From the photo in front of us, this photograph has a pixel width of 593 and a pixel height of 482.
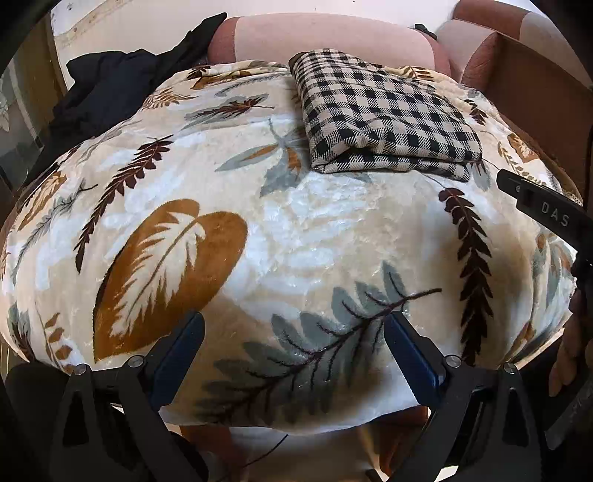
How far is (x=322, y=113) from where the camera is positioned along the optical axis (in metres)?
0.21

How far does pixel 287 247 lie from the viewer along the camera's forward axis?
6.36 inches

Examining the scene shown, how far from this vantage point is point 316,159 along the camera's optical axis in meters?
0.20

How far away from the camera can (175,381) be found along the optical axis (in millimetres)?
72

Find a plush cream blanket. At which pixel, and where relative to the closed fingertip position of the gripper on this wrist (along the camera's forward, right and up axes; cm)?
(296, 229), offset (4.0, 0.1, 4.9)

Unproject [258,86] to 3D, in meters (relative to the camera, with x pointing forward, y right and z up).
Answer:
(0.398, -0.078, 0.347)

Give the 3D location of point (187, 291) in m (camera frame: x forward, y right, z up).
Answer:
(0.142, -0.073, -0.029)

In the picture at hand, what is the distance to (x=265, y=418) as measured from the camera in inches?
4.48

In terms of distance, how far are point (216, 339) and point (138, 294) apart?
7.1 cm

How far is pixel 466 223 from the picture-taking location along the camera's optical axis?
175mm

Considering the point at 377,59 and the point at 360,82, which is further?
the point at 377,59

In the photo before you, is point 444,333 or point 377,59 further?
point 377,59

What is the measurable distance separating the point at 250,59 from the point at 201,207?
23.19 inches

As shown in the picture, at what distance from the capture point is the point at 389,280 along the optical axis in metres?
0.15

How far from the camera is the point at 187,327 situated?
0.09m

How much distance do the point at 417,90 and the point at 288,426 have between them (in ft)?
1.30

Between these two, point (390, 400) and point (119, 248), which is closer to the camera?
point (390, 400)

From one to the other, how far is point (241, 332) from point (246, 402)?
46mm
